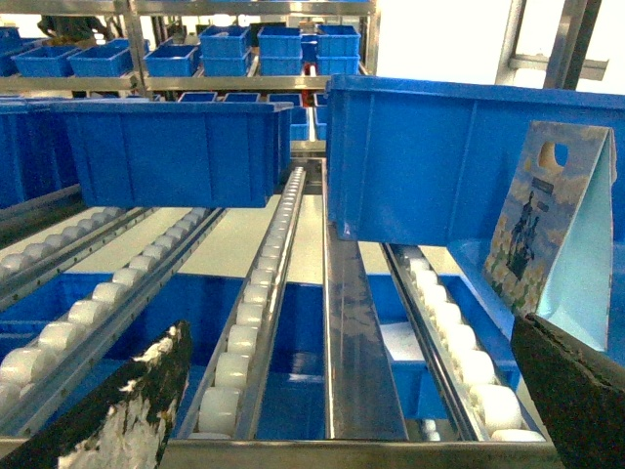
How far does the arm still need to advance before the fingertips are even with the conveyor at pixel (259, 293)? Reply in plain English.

Along the gripper's pointing direction, the conveyor at pixel (259, 293) lies ahead of the fingertips by 0.231 m.

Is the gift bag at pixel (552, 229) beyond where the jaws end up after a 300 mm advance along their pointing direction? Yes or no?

No.

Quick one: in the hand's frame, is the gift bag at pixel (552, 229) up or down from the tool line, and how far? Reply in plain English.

For the arm to point straight at the gift bag at pixel (552, 229), its up/down shift in the tool frame is 0.062 m down.

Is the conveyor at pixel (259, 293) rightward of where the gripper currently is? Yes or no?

No.

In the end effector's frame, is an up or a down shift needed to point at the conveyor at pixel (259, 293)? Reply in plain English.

In the tool frame, the vertical direction toward the conveyor at pixel (259, 293) is down.

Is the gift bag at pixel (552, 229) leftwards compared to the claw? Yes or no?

No.

